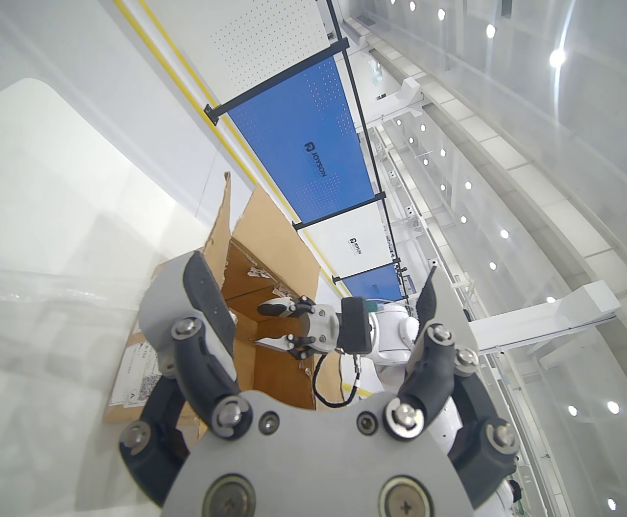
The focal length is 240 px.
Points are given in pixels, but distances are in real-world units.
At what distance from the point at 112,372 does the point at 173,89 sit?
6.415 ft

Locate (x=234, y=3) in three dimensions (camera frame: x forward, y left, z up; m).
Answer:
(1.416, 0.559, 1.683)

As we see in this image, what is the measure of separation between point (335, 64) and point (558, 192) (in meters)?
4.99

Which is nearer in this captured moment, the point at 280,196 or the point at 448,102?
the point at 280,196

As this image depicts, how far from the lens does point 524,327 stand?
15.610 feet

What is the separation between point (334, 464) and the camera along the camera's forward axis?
5.2 cm

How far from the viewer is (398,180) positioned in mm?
6395

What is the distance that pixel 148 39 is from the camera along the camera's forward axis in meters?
1.38

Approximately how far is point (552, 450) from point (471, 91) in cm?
811.3

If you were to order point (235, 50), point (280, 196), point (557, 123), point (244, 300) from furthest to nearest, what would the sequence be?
point (557, 123) → point (280, 196) → point (235, 50) → point (244, 300)

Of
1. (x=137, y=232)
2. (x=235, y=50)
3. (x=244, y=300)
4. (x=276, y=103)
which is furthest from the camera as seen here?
(x=276, y=103)

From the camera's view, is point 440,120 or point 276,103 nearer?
point 276,103

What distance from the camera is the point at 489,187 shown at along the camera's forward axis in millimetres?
5074

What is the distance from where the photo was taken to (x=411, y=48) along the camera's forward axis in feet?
19.04

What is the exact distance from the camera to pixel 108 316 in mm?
308

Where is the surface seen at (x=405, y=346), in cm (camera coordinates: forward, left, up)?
(39.3, -14.6, -14.9)

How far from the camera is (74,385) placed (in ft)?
0.82

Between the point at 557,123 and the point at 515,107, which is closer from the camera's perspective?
the point at 557,123

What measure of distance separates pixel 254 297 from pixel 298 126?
2006mm

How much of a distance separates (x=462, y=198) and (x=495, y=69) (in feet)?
8.99

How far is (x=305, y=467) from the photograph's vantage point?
0.169 feet

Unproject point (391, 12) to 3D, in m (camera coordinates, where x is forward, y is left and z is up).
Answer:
(5.869, -1.936, 6.676)

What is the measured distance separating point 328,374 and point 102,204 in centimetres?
53.7
